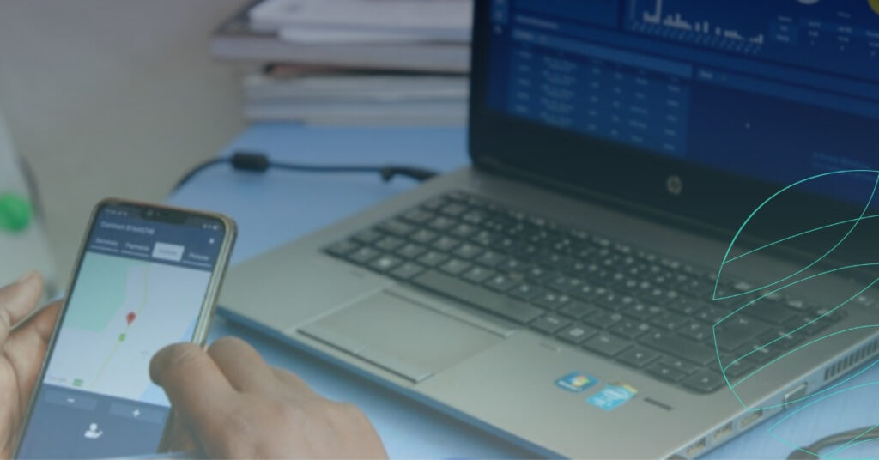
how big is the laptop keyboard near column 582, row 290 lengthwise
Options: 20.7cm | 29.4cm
29.4cm
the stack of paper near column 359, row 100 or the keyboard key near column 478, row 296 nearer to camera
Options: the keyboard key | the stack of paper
the keyboard key
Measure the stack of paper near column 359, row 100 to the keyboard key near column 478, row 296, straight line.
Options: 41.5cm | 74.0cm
41.5cm
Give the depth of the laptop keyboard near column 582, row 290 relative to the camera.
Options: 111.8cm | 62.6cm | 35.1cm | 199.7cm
111.8cm
